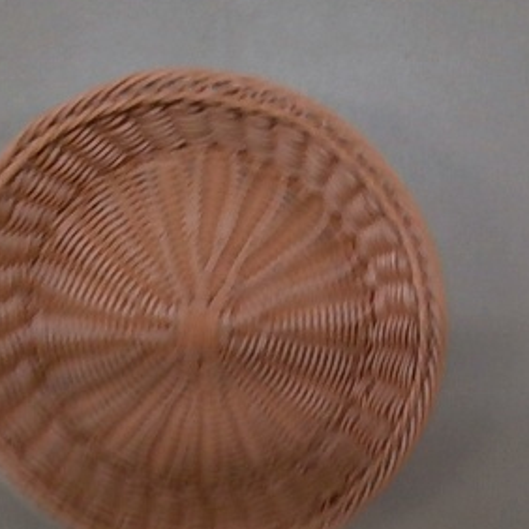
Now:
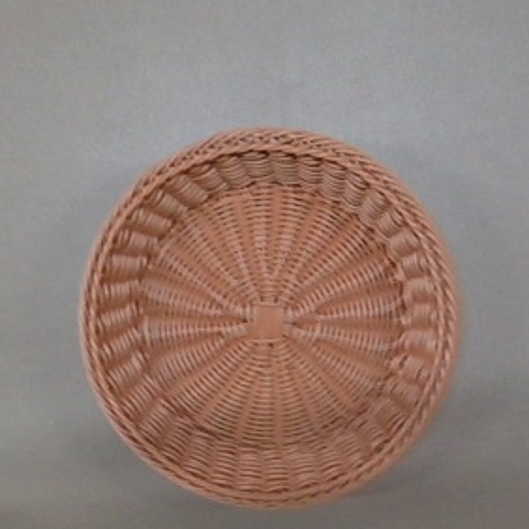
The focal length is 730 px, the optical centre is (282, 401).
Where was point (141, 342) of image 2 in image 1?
[29, 347]
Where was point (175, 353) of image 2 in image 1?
[74, 363]
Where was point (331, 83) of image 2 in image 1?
[294, 16]
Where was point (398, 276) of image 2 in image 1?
[369, 280]
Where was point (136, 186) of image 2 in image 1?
[19, 140]
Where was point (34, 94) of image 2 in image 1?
out of view
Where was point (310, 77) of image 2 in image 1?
[267, 6]
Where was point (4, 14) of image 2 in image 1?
out of view
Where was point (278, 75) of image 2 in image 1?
[225, 0]
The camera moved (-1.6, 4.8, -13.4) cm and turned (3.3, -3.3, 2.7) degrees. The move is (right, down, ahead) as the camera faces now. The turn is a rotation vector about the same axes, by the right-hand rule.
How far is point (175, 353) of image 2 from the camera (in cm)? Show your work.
In image 1: (74, 363)
Lens distortion: small
Without the rotation = (74, 363) rotated by (-3.3, 3.3, -2.7) degrees = (118, 414)
Disparity in y = 414 - 353 = 61 px
Pixels from centre = 414 - 401 = 13 px
Depth = (focal length * move down - pixels from centre * move ahead) / disparity = (730 * 4.8 - 13 * (-13.4)) / 61 = (3504 - (-174.2)) / 61 = 3678.2 / 61 = 60.3 cm
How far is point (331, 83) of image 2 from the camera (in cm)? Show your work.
In image 1: (294, 16)
Lens distortion: small
Without the rotation = (294, 16) rotated by (-3.3, 3.3, -2.7) degrees = (318, 66)
Disparity in y = 66 - 83 = -17 px
Pixels from centre = 66 - 401 = -335 px
Depth = (focal length * move down - pixels from centre * move ahead) / disparity = (730 * 4.8 - (-335) * (-13.4)) / (-17) = (3504 - 4489) / (-17) = -985 / (-17) = 57.9 cm
